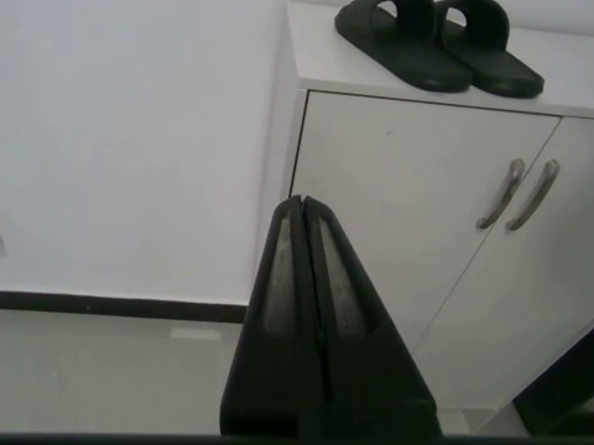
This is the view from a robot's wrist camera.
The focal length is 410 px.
depth to the spot at pixel column 540, row 399: 84 centimeters.
depth to the spot at pixel column 27, row 394: 72 centimeters.
the spot at pixel column 207, row 303 depth: 86 centimeters.
